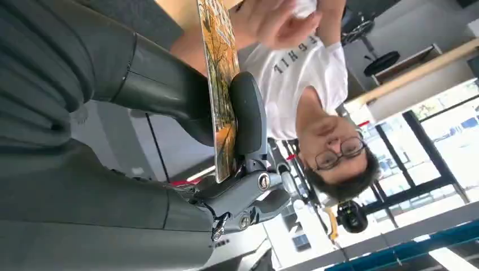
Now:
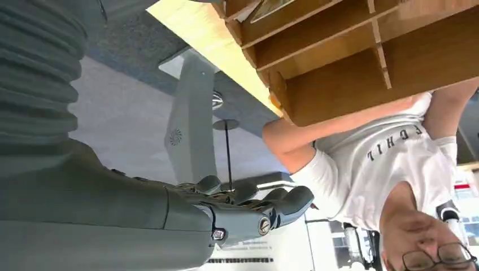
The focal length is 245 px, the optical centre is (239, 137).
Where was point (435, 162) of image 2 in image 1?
[330, 66]
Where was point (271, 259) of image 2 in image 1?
[229, 241]
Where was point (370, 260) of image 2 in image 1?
[306, 196]
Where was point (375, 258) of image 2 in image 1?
[310, 192]
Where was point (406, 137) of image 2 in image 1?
[305, 48]
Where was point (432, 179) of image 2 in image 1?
[330, 80]
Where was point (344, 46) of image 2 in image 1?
out of view
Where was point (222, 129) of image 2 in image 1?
[143, 117]
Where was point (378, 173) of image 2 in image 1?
[287, 83]
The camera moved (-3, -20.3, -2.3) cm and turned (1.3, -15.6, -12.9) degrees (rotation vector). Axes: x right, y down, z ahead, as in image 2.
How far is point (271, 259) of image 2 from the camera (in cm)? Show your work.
Match in image 1: (229, 241)
Lens distortion: small
With the camera's turn undone = (229, 241) rotated by (-1.3, 15.6, 12.9) degrees = (272, 252)
Shift in y = 252 - 259 = -7 px, too small to triangulate
Depth: about 528.2 cm
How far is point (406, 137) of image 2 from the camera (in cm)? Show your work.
Match in image 1: (305, 48)
Lens distortion: small
With the camera's turn undone = (305, 48) rotated by (-1.3, 15.6, 12.9) degrees = (404, 70)
Shift in y = 70 - 137 = -67 px
Pixels from centre = 70 - 137 = -67 px
Depth = (focal length * move down - pixels from centre * move ahead) / shift = (245 * (-20.3) - (-67) * (-2.3)) / (-67) = (-4973.5 - 154.1) / (-67) = -5127.6 / (-67) = 76.5 cm
